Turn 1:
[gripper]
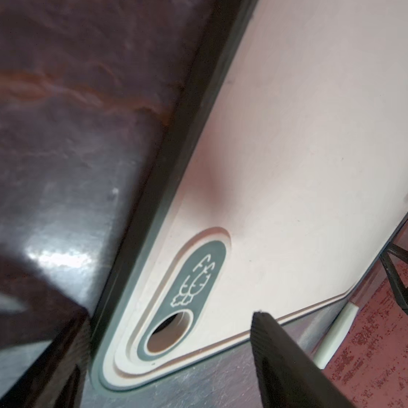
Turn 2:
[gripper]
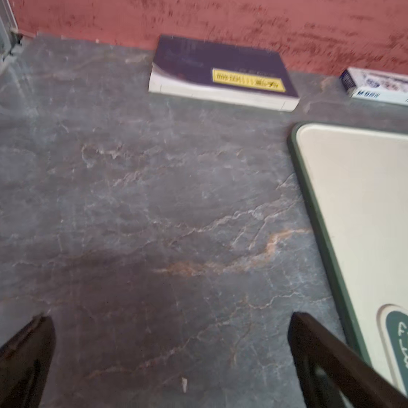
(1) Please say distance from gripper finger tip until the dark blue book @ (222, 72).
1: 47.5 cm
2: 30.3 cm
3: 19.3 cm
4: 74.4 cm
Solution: 2
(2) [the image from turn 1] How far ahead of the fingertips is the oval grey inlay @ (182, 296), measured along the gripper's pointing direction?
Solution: 1.8 cm
